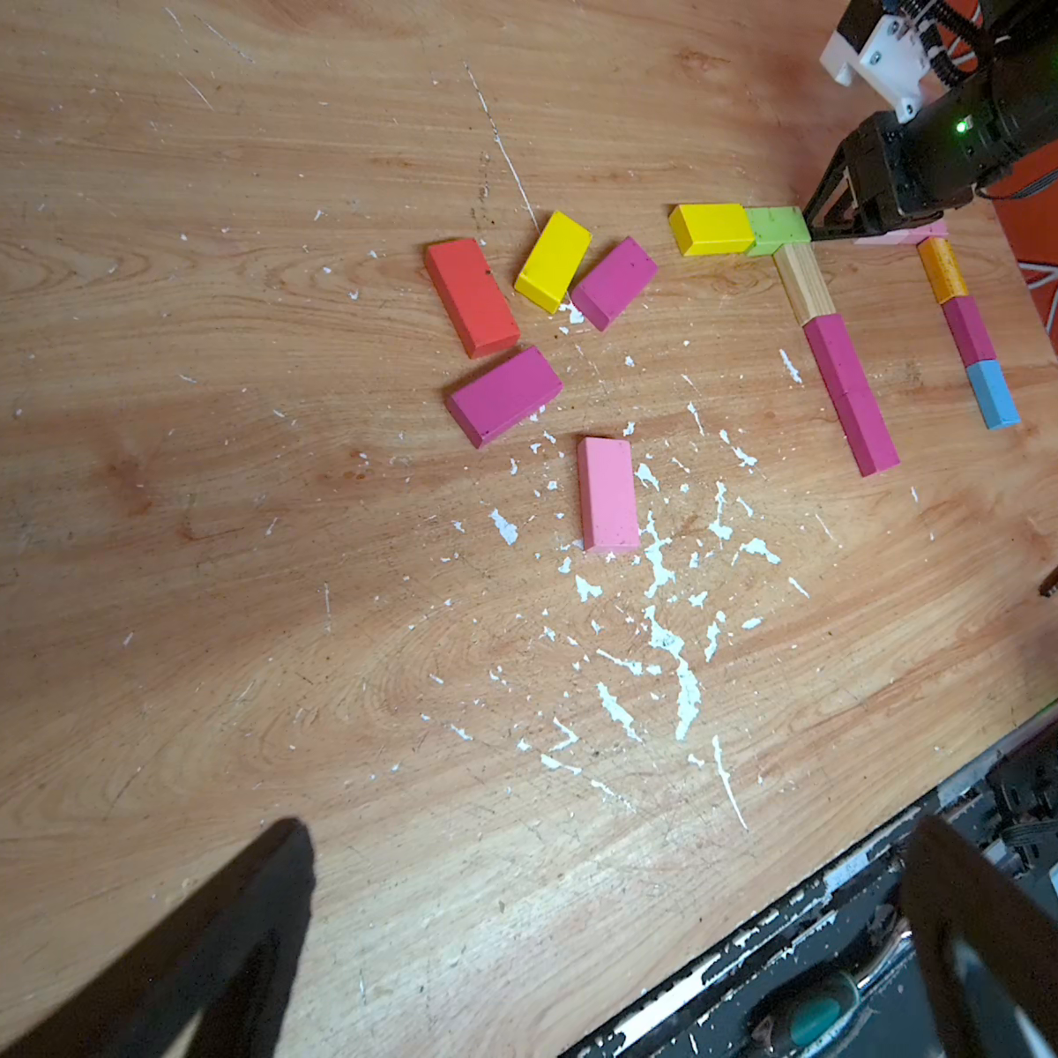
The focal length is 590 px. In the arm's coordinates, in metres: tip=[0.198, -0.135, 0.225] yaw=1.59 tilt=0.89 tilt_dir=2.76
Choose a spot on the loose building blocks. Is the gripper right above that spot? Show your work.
Loose building blocks: pixel (502, 395)
Where the gripper would land: (417, 770)
Offset right in the picture ≈ 0.025 m
Offset up in the picture ≈ 0.177 m
Picture right, in the arm's axes = (cos(yaw), sin(yaw)) = (cos(1.59), sin(1.59)) = (-0.019, 1.000)
Picture up, in the arm's axes = (-sin(yaw), cos(yaw)) = (-1.000, -0.019)
Move = offset right × picture right + offset up × picture up = 0.025 × (-0.019, 1.000) + 0.177 × (-1.000, -0.019) = (-0.177, 0.022) m
New position = tip + move = (0.198, -0.135) + (-0.177, 0.022) = (0.021, -0.113) m
Distance to move = √((-0.177)² + 0.022²) = 0.178 m
Lined up (within 0.02 m)? 0.178 ≥ 0.02, so no
